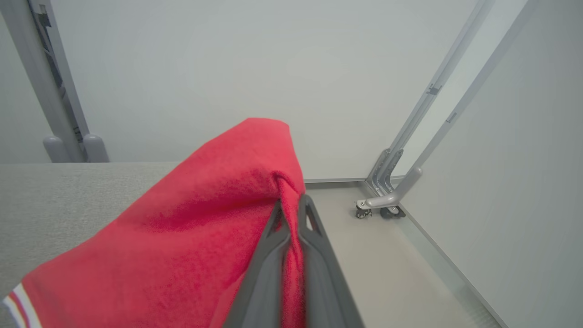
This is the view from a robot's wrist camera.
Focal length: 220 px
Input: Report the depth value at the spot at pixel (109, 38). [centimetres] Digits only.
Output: 42.2
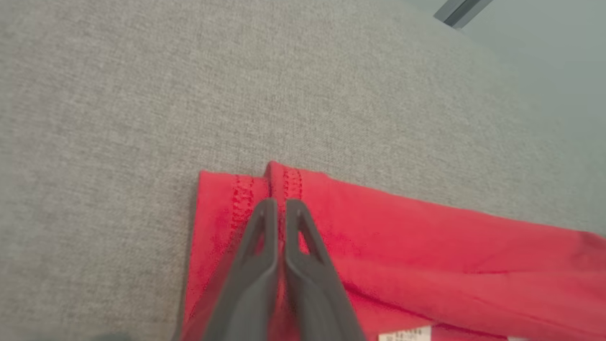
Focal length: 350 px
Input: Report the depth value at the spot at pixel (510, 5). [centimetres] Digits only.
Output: 61.7
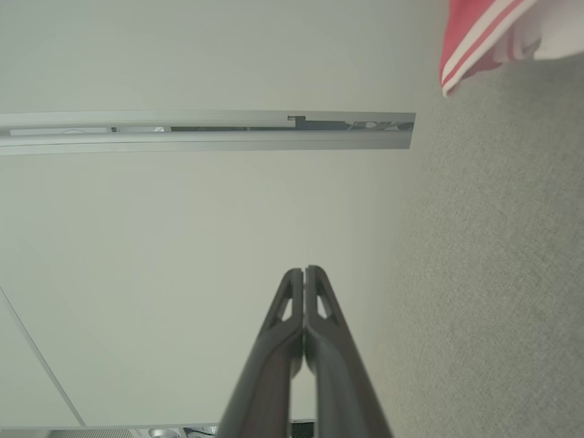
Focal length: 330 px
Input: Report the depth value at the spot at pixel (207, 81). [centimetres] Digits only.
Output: 64.5
